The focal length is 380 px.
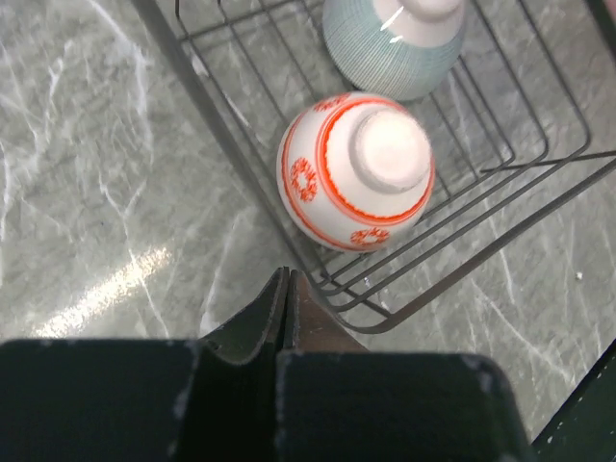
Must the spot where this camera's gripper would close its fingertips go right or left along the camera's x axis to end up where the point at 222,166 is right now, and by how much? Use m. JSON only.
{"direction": "left", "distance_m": 0.055}

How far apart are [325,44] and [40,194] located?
23.7cm

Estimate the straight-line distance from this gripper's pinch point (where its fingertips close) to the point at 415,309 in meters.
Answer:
0.07

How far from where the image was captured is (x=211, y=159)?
273 millimetres

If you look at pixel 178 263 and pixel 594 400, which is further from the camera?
pixel 594 400

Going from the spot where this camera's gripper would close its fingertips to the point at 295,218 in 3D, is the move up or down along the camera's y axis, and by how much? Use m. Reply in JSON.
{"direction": "up", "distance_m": 0.027}

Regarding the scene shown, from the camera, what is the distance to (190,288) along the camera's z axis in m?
0.26

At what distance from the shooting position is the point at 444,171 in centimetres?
32.5

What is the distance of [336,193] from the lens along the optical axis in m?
0.22

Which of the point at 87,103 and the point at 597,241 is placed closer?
the point at 87,103

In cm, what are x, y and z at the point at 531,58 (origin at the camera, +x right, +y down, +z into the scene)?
(21.9, -17.1, 36.3)

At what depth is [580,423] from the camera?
13.38 inches

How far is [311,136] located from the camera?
0.23 meters

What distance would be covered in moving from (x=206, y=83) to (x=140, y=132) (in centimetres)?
6.1

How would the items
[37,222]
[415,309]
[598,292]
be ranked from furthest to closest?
[598,292]
[37,222]
[415,309]

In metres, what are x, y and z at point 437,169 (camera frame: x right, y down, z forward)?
(0.113, -0.055, 0.324)

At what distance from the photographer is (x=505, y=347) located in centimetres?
32.7

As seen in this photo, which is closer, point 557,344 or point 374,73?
point 374,73

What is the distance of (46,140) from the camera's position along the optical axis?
0.806 ft

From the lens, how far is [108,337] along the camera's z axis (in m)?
0.25

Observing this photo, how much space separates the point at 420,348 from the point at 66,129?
30.6cm

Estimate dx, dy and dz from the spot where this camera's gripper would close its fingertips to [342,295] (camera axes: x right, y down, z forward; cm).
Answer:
(3.3, 3.1, 14.2)

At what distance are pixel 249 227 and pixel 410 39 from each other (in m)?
0.17

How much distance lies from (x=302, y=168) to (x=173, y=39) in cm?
14.5

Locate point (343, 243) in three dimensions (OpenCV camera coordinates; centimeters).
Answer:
(2.4, 0.7, 25.0)

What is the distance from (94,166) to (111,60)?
7.6cm

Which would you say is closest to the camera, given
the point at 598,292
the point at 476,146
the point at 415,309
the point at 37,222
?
the point at 415,309
